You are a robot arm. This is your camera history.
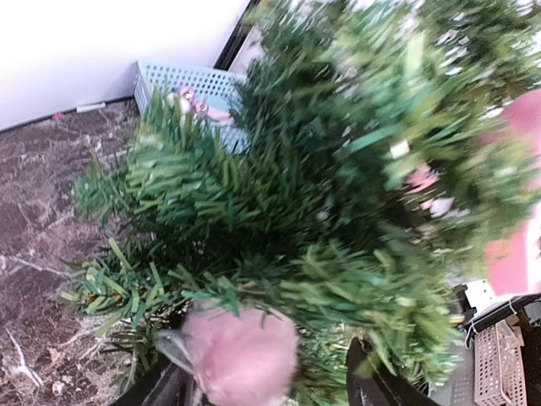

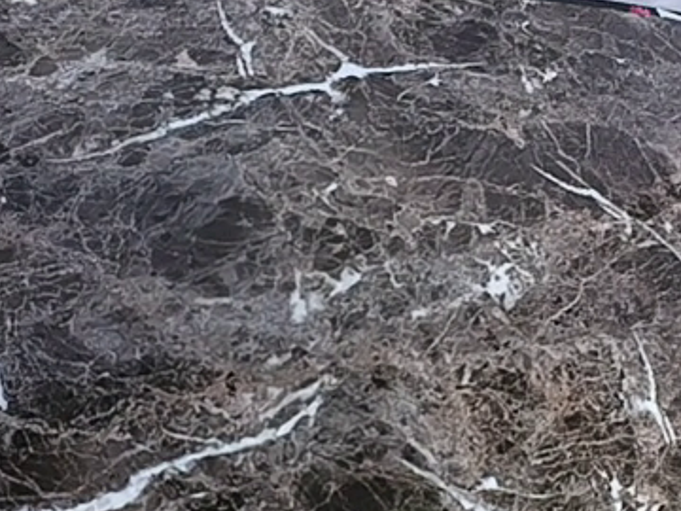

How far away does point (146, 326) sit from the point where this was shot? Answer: Point (146, 326) has a depth from the camera of 28.7 cm.
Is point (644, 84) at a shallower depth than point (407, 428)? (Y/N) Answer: N
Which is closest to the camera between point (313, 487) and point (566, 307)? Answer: In this photo, of point (313, 487) and point (566, 307), the one closer to the camera is point (313, 487).
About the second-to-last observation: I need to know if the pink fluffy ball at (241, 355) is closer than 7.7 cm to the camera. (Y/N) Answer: N
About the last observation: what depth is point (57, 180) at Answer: The z-distance from the camera to point (57, 180) is 30.9 cm.
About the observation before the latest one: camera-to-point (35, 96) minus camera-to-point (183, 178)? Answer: How much farther point (35, 96) is than point (183, 178) from the camera: 25.1 cm.
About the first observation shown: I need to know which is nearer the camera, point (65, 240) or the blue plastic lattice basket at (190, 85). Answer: Of point (65, 240) and the blue plastic lattice basket at (190, 85), the shallower in depth is point (65, 240).
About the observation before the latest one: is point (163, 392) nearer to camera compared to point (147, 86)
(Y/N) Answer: Y
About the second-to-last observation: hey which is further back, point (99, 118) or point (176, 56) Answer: Given point (99, 118) and point (176, 56), the farther one from the lens is point (176, 56).
